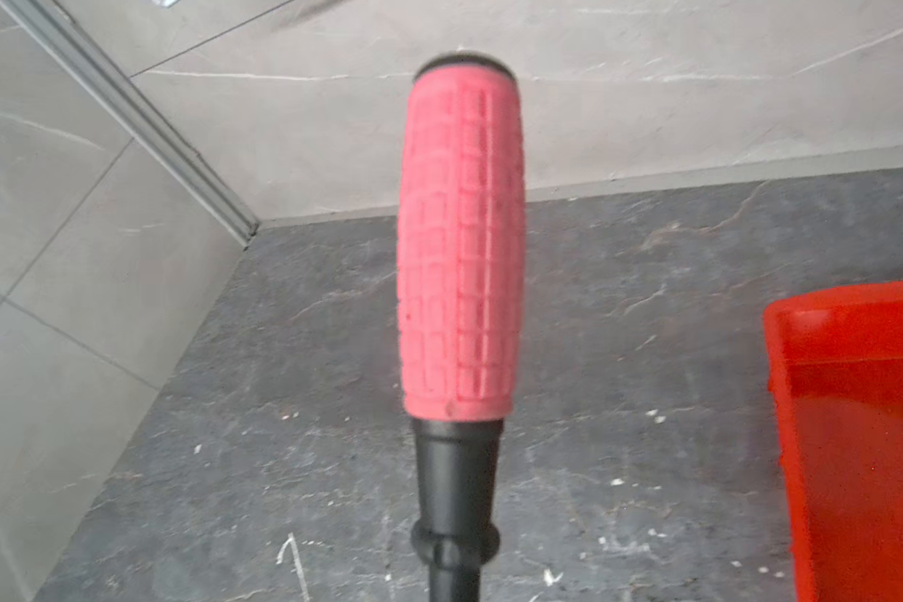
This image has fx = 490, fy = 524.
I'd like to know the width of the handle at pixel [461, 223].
Around 2.0 centimeters, I'd say.
